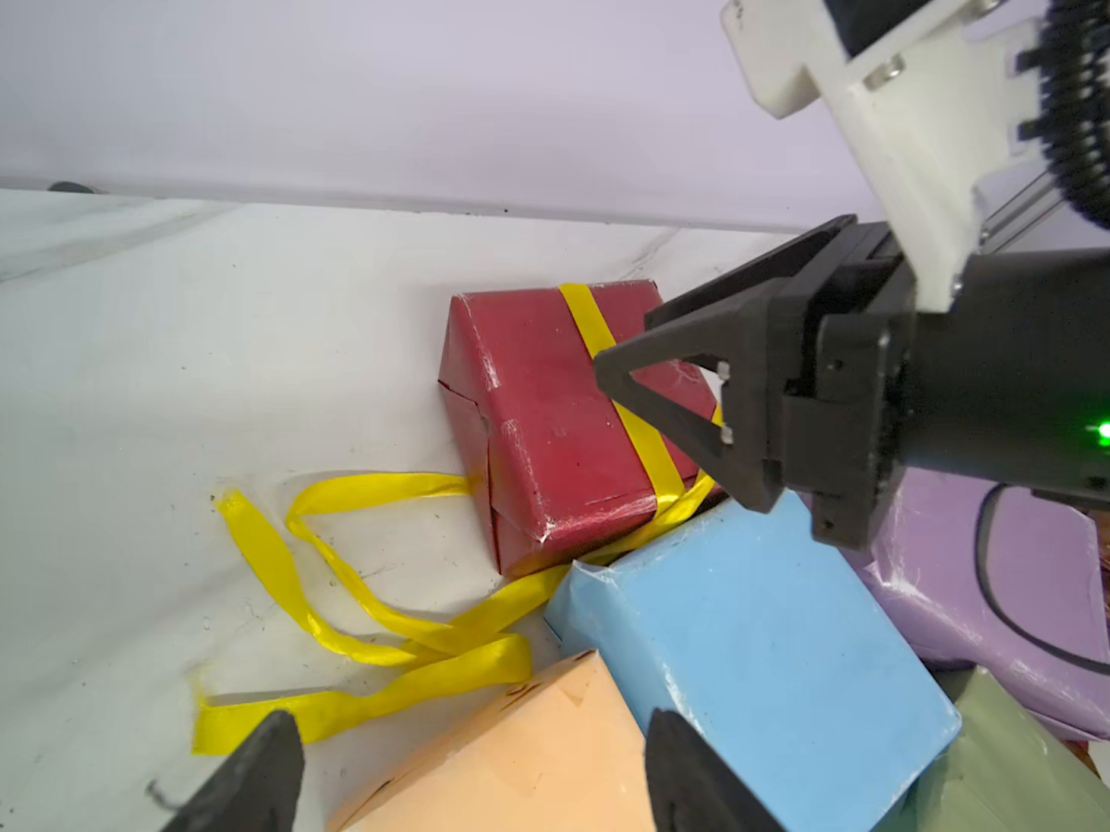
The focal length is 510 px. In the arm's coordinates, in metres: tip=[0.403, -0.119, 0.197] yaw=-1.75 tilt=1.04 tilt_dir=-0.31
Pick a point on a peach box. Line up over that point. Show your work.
Peach box: pixel (499, 807)
Where the gripper would land: (416, 766)
Gap right in the picture ≈ 0.031 m
Gap up in the picture ≈ -0.013 m
Picture right, in the arm's axes = (cos(yaw), sin(yaw)) = (cos(-1.75), sin(-1.75)) = (-0.178, -0.984)
Picture up, in the arm's axes = (-sin(yaw), cos(yaw)) = (0.984, -0.178)
Move = gap right × picture right + gap up × picture up = 0.031 × (-0.178, -0.984) + (-0.013) × (0.984, -0.178) = (-0.018, -0.028) m
Target = tip + move = (0.403, -0.119) + (-0.018, -0.028) = (0.385, -0.147) m
Length of the move = √((-0.018)² + (-0.028)²) = 0.033 m
Lined up before moving (within 0.02 m)? 0.033 ≥ 0.02, so no
